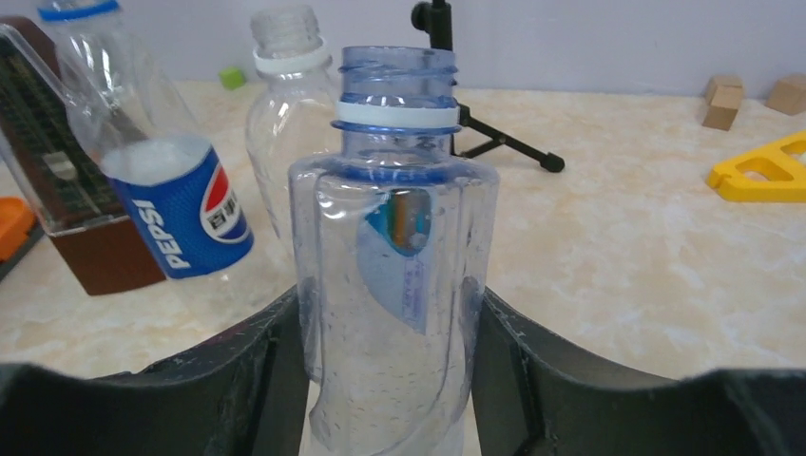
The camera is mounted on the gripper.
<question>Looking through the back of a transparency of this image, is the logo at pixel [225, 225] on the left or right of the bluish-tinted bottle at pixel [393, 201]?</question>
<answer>right</answer>
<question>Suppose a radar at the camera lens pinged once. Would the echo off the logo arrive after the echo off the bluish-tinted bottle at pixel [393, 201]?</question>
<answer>yes</answer>
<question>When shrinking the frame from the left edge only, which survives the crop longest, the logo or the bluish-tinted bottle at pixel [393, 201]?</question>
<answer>the bluish-tinted bottle</answer>
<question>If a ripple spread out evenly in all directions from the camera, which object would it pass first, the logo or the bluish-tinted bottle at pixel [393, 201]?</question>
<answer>the bluish-tinted bottle</answer>
